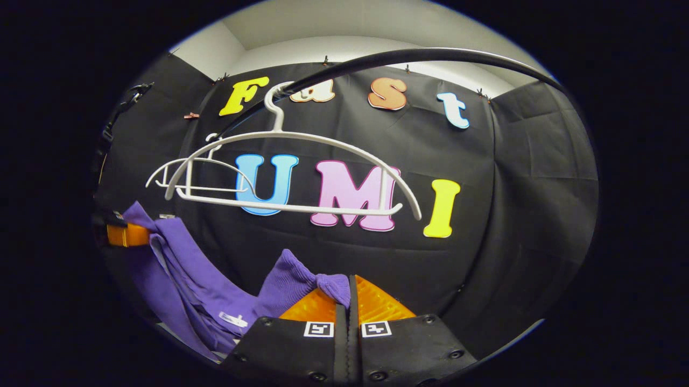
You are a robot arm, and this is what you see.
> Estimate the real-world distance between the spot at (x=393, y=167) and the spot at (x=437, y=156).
Roughly 24.0 cm.
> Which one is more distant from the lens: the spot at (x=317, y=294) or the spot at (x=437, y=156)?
The spot at (x=437, y=156).
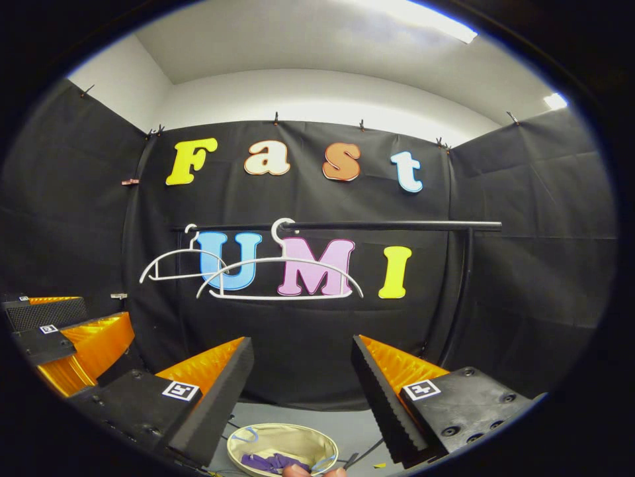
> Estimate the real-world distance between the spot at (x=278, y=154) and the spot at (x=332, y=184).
Roughly 33.1 cm.
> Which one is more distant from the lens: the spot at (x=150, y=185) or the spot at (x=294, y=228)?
The spot at (x=150, y=185).
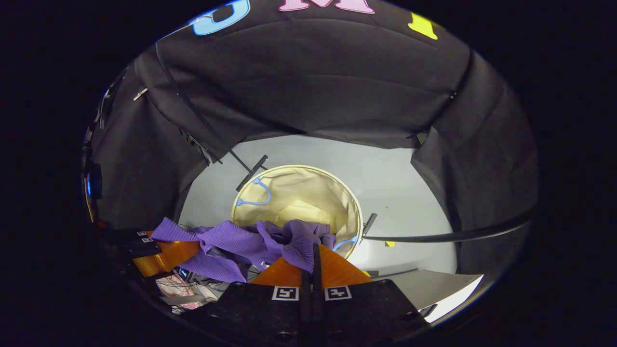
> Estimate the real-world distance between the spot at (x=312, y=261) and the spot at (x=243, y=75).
Roughly 81.1 cm.
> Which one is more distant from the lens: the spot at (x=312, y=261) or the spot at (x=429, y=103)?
The spot at (x=429, y=103).
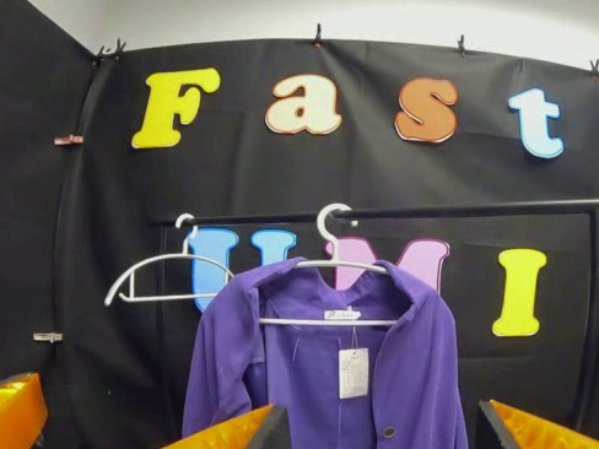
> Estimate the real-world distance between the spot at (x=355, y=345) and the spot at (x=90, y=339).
Roughly 97.7 cm.
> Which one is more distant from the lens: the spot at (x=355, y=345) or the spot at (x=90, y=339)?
The spot at (x=90, y=339).
